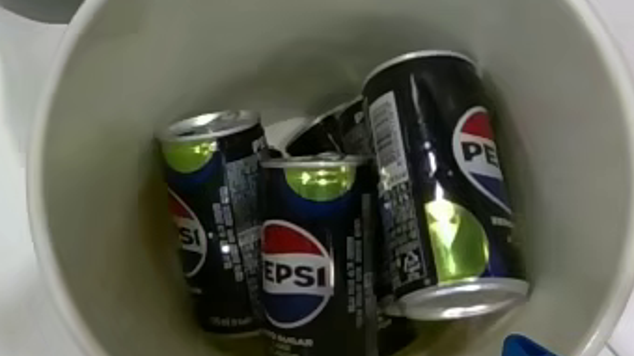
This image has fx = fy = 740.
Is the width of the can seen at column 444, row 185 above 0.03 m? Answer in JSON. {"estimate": true}
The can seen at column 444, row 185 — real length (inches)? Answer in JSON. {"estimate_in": 4.5}
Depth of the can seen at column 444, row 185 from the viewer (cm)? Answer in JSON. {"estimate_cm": 28.9}
